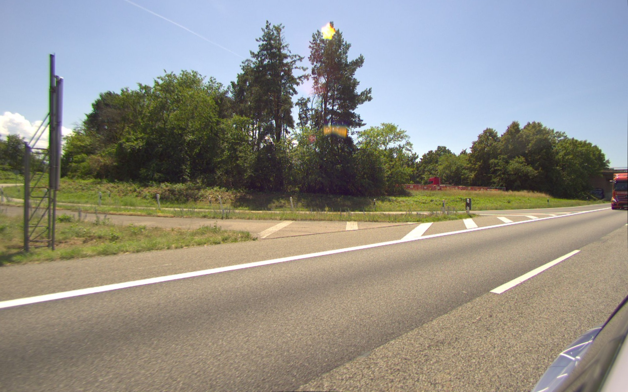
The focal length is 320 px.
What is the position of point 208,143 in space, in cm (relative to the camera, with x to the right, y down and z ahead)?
(-1126, -524, 3622)

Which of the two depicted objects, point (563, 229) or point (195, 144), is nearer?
point (563, 229)

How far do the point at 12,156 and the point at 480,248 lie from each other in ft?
337

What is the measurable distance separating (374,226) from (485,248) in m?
5.36

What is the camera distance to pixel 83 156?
140 feet

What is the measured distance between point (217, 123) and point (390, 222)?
2831 centimetres

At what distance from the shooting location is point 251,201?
29801mm

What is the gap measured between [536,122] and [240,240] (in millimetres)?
87057

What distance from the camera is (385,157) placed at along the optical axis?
38.3m

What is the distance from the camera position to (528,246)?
29.6ft

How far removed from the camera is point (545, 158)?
234 feet

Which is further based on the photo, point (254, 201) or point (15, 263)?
point (254, 201)

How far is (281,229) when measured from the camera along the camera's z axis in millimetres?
11677

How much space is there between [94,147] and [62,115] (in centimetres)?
4378

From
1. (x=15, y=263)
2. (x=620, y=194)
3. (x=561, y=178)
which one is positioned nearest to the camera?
(x=15, y=263)

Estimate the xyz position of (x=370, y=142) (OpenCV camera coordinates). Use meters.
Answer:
(6.75, -5.39, 36.41)

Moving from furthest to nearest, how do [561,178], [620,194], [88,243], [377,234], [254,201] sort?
[561,178], [620,194], [254,201], [377,234], [88,243]

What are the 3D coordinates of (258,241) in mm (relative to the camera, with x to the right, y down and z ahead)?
(-1438, 1355, 9195)

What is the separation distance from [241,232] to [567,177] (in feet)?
276

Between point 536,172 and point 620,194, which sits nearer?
point 620,194

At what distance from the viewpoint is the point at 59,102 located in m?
7.79

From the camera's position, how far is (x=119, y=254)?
7.35 metres

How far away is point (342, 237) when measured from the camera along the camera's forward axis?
33.3 ft
